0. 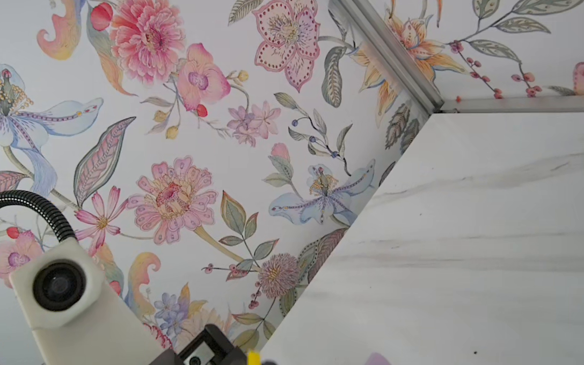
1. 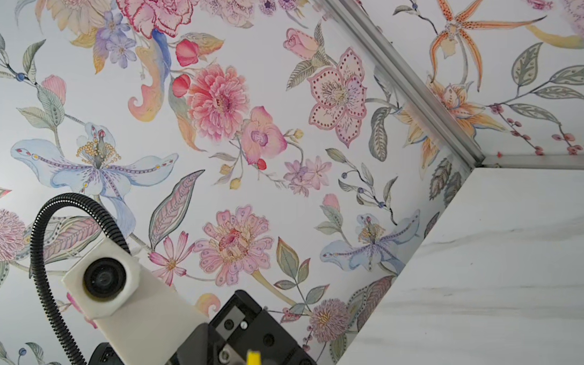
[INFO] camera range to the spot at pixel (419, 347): 0.604 m
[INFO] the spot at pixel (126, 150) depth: 0.612 m
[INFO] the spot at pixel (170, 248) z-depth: 0.648 m
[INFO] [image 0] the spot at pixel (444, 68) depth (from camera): 0.695 m
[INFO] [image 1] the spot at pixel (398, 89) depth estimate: 0.792 m
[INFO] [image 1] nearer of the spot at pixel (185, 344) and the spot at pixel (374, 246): The spot at pixel (185, 344)
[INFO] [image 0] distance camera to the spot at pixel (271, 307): 0.729 m
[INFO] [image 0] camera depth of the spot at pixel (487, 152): 0.583 m
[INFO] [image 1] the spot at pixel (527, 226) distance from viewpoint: 0.612 m
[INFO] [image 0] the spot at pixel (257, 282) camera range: 0.709 m
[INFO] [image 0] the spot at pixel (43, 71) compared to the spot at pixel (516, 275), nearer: The spot at pixel (516, 275)
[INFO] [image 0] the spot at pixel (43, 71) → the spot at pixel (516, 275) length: 0.684 m
